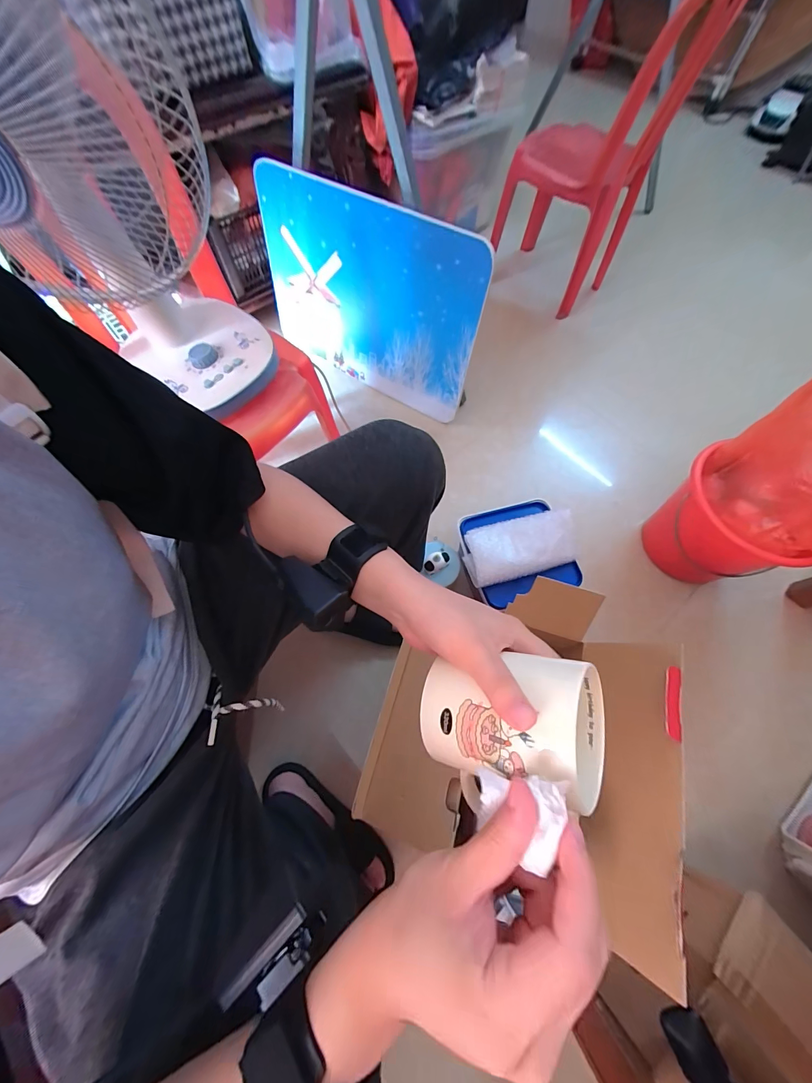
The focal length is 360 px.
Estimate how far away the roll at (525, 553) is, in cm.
64.2
